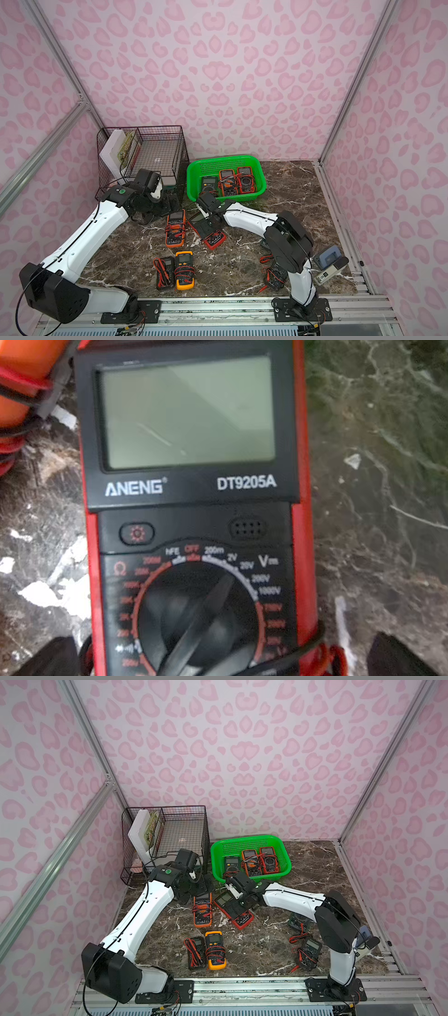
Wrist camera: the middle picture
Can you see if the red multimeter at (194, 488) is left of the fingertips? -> Yes
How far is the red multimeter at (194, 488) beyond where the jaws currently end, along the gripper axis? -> 36 mm
